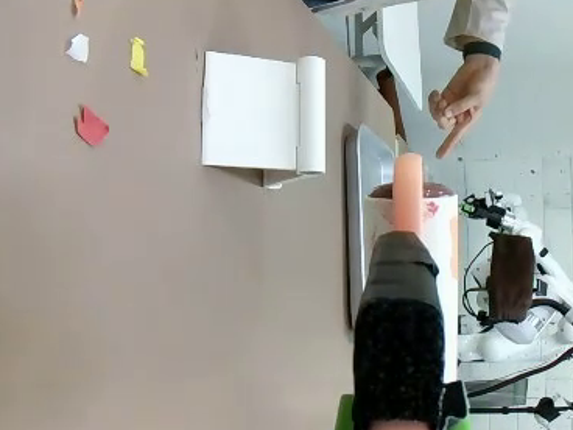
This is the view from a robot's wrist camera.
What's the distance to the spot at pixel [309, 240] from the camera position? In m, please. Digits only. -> 0.721
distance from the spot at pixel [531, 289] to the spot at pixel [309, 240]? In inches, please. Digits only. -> 19.9
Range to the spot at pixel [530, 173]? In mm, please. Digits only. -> 3634
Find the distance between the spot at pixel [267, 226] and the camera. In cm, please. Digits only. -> 60.1
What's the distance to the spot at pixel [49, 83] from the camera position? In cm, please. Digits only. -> 31.4
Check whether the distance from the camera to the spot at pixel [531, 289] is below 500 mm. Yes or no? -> No
